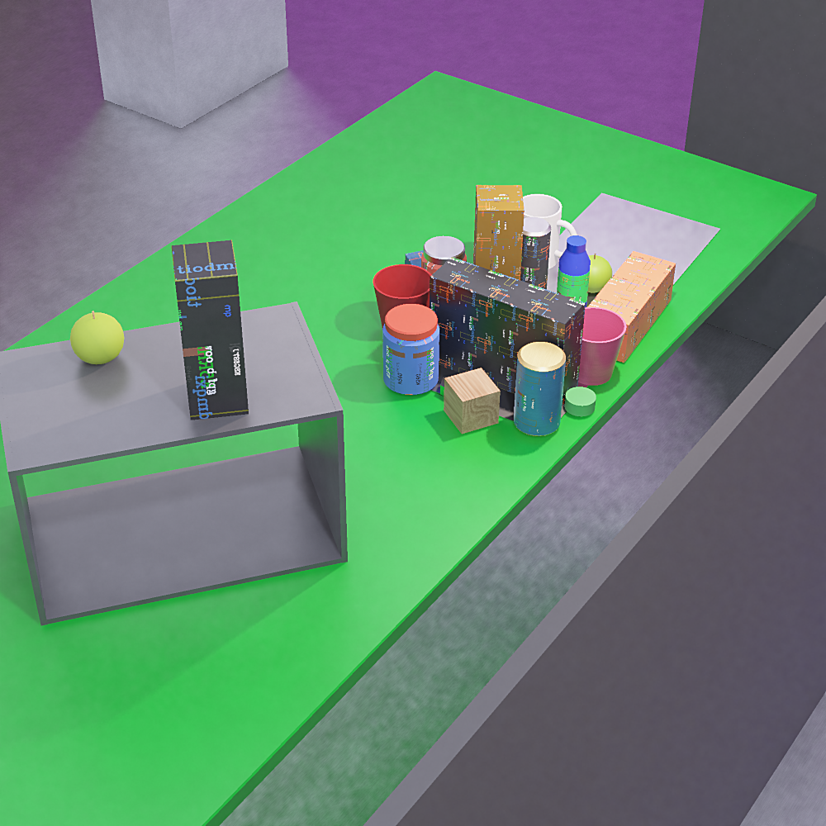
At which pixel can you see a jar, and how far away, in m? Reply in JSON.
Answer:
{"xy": [410, 349], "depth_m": 2.138}

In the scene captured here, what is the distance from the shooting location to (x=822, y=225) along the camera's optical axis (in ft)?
10.177

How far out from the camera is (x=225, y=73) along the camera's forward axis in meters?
4.166

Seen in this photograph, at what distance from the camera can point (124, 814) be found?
163.4 centimetres

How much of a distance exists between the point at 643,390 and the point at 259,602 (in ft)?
5.034

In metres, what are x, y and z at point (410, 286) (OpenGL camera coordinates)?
(-0.003, 0.194, -2.324)

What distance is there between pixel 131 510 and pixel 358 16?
9.838 ft

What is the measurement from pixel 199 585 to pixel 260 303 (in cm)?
62.4

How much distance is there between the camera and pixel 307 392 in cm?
180.4

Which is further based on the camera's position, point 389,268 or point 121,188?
point 121,188

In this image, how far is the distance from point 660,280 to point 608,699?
3.188ft

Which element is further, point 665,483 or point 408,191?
point 408,191

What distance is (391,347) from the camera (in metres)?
2.148

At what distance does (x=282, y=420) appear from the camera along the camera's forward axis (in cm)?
176.3

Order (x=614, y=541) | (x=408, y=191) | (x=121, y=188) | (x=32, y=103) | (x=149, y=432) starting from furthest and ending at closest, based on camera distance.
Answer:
(x=32, y=103) > (x=121, y=188) > (x=408, y=191) > (x=149, y=432) > (x=614, y=541)

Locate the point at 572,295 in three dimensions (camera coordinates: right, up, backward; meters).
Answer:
(0.246, 0.181, -2.333)

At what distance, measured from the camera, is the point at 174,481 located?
2.040 meters

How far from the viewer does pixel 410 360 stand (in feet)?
7.054
